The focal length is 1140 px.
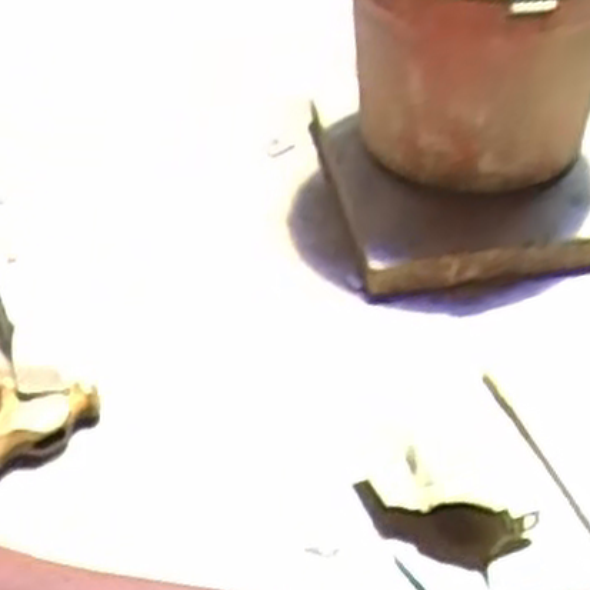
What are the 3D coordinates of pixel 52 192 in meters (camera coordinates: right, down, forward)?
(-0.229, -0.097, 1.089)

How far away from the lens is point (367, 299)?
3.247 feet

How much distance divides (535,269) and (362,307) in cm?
15.4

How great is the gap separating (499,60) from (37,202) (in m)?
0.436

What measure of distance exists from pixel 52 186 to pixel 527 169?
44.4 centimetres

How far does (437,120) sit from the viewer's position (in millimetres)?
988

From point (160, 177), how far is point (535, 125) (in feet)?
1.191

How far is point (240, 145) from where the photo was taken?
1147 mm

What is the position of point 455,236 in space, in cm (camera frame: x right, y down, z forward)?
(13.5, -4.9, 97.3)

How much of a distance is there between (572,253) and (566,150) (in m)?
0.109

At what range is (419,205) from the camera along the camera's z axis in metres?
0.975

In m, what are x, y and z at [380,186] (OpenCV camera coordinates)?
(0.075, -0.094, 1.006)

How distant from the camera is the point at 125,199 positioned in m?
1.115

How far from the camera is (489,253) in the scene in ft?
3.242

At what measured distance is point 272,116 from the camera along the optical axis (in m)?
1.162

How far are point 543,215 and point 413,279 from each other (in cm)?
13.0

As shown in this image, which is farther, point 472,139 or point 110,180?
point 110,180

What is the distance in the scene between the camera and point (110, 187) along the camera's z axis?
1.114 meters

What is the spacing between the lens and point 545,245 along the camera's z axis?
999 mm
